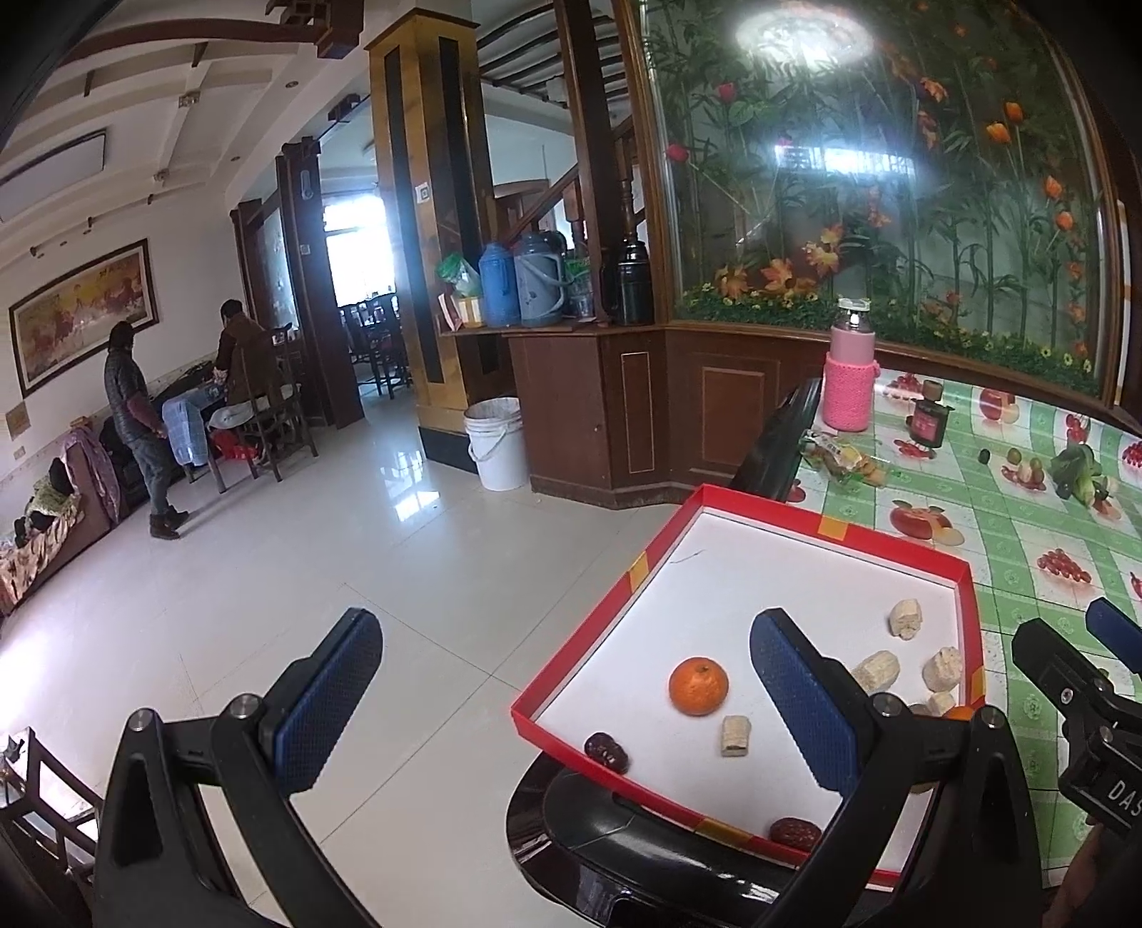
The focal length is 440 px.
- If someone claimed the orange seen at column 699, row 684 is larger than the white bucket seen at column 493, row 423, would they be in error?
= yes
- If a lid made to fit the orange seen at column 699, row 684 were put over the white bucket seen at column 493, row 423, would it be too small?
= yes
